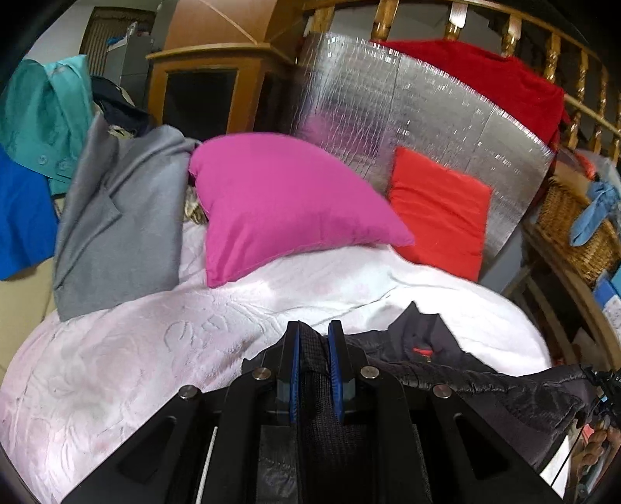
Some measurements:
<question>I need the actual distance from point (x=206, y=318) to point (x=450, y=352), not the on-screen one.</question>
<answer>~0.418 m</answer>
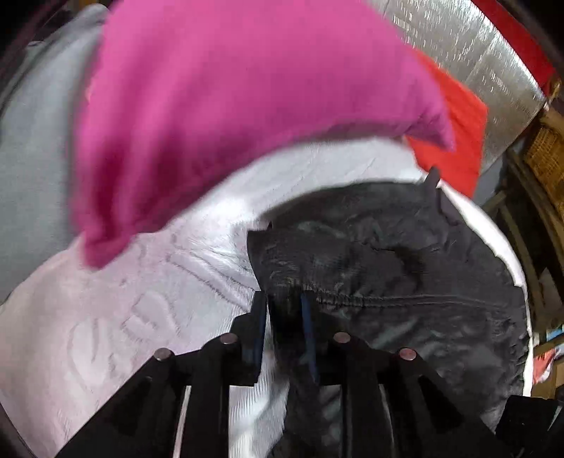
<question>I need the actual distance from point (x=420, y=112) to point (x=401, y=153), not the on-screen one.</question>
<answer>~0.110 m</answer>
